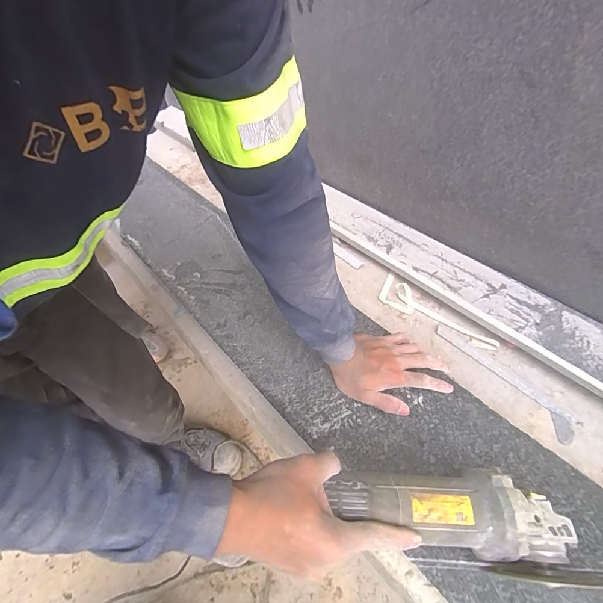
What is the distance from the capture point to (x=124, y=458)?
0.248 m

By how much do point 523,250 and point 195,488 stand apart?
1.780 feet

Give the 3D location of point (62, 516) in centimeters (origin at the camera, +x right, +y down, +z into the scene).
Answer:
(-15.4, 13.8, 21.9)

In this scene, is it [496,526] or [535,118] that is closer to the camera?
[496,526]

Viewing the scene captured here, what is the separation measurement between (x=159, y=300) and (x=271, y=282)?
1.367 feet

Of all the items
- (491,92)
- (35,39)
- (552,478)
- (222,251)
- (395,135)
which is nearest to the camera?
(35,39)

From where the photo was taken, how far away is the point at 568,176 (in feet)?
1.386

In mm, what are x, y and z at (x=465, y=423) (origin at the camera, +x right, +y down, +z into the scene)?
(213, 159, 442)

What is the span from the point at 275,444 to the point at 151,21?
492mm

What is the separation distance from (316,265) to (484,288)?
13.35 inches

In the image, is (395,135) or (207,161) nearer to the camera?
(207,161)

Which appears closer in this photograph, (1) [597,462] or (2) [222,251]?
(1) [597,462]

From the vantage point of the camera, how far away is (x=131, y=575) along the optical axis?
850 millimetres

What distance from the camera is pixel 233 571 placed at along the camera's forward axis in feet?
2.755

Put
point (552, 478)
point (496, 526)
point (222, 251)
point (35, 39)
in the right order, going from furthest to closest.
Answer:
point (222, 251) → point (552, 478) → point (496, 526) → point (35, 39)

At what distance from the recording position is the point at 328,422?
46.2 cm

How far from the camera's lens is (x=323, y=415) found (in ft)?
1.536

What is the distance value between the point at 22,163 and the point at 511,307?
59.9cm

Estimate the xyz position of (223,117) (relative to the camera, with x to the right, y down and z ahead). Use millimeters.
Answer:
(-57, -134, 247)

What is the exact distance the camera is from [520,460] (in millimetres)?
409

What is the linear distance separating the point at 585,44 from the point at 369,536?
518 millimetres

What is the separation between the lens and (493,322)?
52.4 centimetres

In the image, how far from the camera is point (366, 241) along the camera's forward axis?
26.00 inches
